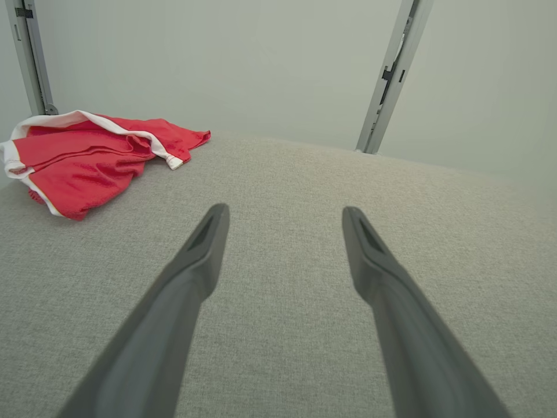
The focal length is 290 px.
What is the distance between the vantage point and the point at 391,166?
502 millimetres

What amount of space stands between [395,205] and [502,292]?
0.149 metres

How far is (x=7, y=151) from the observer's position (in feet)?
0.905

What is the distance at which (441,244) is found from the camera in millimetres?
327

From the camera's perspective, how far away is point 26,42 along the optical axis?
72.5cm

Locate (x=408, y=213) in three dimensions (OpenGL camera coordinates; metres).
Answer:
(0.169, -0.005, -0.367)

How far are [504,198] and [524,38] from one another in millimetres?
622

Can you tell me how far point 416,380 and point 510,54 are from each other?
3.491 ft

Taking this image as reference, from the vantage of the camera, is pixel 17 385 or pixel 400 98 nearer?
pixel 17 385

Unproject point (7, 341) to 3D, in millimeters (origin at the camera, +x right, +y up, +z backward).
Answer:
(-185, -91, -184)

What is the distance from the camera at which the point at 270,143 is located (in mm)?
506

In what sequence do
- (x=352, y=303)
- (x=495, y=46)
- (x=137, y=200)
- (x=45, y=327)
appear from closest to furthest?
1. (x=45, y=327)
2. (x=352, y=303)
3. (x=137, y=200)
4. (x=495, y=46)

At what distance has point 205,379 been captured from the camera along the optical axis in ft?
0.633

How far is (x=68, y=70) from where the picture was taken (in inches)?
31.28

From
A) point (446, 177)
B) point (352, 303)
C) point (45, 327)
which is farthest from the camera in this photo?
point (446, 177)

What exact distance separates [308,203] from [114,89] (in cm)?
80.0

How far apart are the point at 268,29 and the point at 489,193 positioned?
66.4cm

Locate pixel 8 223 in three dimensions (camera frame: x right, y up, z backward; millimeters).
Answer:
(-260, -14, -260)

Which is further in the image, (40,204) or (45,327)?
(40,204)

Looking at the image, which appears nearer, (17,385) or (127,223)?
(17,385)

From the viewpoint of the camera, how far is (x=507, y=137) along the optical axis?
0.899 metres

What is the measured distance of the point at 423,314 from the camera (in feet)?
0.217

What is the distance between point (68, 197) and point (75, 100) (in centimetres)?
80.1
